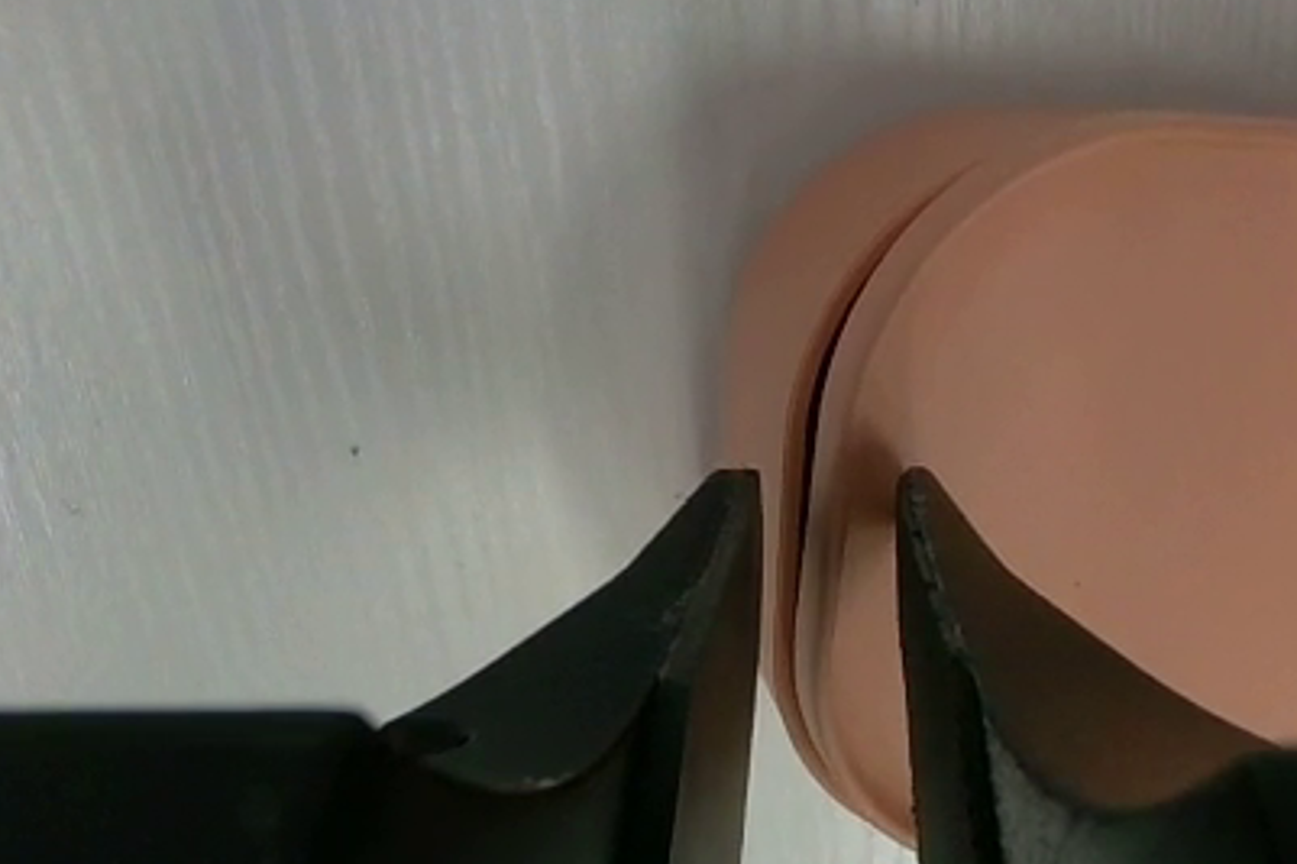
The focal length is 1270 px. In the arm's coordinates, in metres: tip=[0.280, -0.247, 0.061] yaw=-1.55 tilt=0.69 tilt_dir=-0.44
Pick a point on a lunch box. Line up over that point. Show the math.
Lunch box: at (1282, 470)
Going straight down, the gripper lands at: (820, 501)
Gap right in the picture ~ 0.064 m
Gap up in the picture ~ -0.004 m
Picture right, in the arm's axes = (cos(yaw), sin(yaw)) = (cos(-1.55), sin(-1.55)) = (0.021, -1.000)
Picture up, in the arm's axes = (-sin(yaw), cos(yaw)) = (1.000, 0.021)
Move = gap right * picture right + gap up * picture up = 0.064 * (0.021, -1.000) + (-0.004) * (1.000, 0.021) = (-0.003, -0.064) m
Target = tip + move = (0.280, -0.247) + (-0.003, -0.064) = (0.277, -0.311) m
Distance to move = sqrt((-0.003)**2 + (-0.064)**2) = 0.064 m
Lined up to begin with (within 0.02 m)? 0.064 >= 0.02, so no
